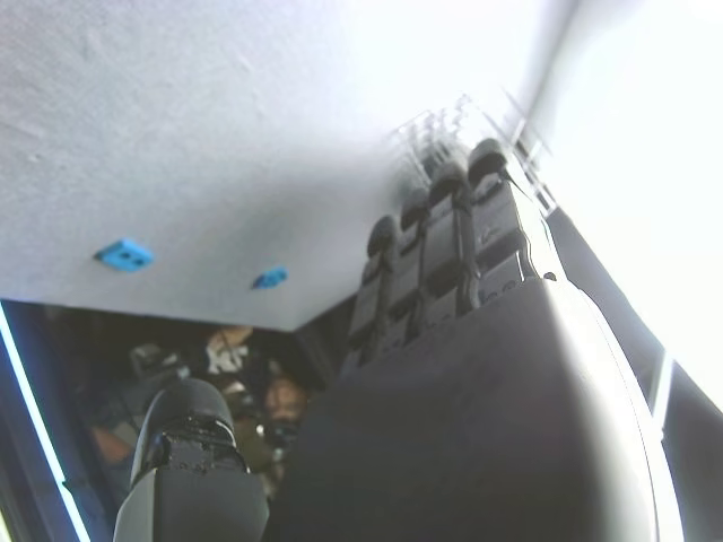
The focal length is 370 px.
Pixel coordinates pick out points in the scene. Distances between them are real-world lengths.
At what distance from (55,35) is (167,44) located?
52 mm

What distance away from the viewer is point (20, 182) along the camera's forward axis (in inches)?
9.02

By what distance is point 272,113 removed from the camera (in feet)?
0.986

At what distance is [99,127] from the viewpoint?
22.8 cm

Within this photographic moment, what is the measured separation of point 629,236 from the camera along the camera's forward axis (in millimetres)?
569

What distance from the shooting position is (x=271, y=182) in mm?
383

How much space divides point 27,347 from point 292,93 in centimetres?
55.8

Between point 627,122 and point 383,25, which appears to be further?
point 627,122

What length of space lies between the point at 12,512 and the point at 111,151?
0.462m

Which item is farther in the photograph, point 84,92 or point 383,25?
point 383,25

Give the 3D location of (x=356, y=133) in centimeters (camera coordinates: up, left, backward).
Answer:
(16.2, 3.2, -39.0)

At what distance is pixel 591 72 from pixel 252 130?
16.59 inches

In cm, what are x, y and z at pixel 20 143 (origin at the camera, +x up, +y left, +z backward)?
(8.4, 21.1, -20.9)

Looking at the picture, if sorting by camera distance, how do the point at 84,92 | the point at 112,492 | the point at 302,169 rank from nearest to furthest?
the point at 84,92
the point at 302,169
the point at 112,492

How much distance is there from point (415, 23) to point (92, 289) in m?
0.390

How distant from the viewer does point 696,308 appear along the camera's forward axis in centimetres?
52.7

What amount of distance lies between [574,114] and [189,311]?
0.625 meters

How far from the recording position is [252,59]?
0.813ft

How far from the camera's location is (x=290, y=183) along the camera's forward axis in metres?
0.404

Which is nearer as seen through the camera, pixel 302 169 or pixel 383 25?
pixel 383 25

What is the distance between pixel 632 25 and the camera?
0.384 metres

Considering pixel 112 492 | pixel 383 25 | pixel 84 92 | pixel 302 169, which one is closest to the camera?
pixel 84 92

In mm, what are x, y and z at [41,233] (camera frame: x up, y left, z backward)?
(41, 258, -273)
